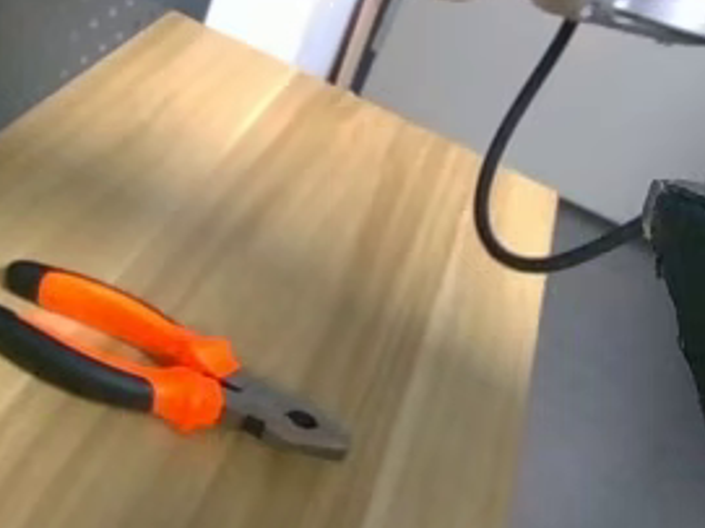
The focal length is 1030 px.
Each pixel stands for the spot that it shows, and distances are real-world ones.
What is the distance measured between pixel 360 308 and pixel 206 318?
8.1cm

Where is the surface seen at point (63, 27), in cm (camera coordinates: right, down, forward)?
(-16.2, -13.3, 55.5)

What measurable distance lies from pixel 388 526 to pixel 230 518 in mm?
62

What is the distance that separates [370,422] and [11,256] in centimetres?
16.5

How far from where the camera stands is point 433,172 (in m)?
0.635

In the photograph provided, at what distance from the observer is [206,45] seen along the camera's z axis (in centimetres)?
66.0

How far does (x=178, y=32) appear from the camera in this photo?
26.00 inches

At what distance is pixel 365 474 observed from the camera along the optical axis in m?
0.414

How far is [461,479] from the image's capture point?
0.432 m

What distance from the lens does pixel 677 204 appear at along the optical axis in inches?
4.24

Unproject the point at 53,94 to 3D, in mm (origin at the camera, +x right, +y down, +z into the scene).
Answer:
(-160, -90, 533)

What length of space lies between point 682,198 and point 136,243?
383 millimetres

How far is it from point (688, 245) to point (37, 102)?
0.517 m

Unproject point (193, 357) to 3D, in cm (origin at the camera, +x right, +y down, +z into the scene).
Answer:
(-6.3, 3.7, 41.1)

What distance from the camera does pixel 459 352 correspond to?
1.637 feet

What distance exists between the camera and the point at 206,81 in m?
0.620

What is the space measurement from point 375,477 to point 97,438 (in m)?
0.110

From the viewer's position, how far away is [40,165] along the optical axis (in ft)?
1.579
